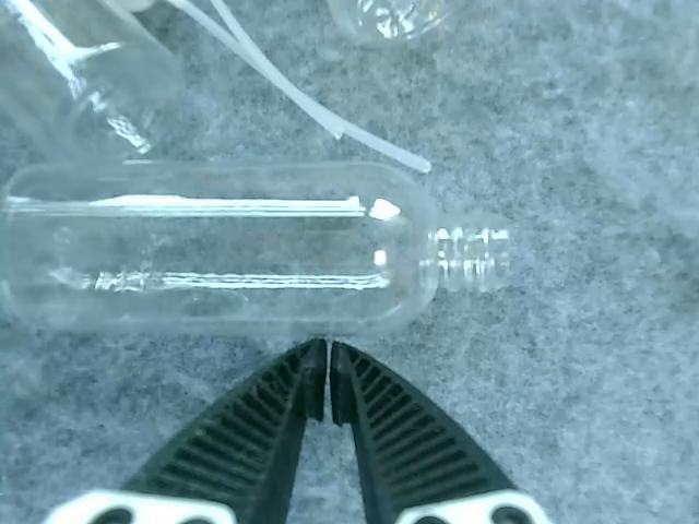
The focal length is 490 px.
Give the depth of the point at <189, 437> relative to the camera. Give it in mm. Close to 91mm.
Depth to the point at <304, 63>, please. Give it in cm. The depth is 15cm.
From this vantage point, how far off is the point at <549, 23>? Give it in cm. The camera is 15cm from the point at <549, 23>.
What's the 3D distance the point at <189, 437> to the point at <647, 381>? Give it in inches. Somewhere around 4in.
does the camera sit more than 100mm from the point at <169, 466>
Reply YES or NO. NO.
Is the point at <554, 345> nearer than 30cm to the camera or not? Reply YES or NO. YES.
